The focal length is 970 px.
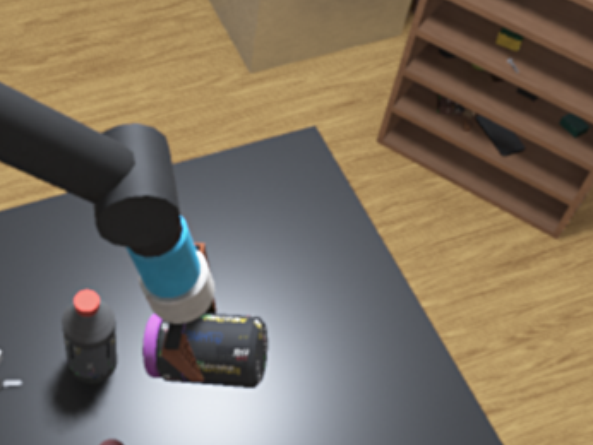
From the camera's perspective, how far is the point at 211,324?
3.415 ft

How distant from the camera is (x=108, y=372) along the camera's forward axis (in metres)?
1.25

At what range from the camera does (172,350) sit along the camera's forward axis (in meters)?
0.94

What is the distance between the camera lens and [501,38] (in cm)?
249.2

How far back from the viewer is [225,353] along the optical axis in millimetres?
1023

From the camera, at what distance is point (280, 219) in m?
1.46

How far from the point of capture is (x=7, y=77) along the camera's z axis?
2822 millimetres

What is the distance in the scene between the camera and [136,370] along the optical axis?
1.28m

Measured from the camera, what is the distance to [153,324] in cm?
105.3
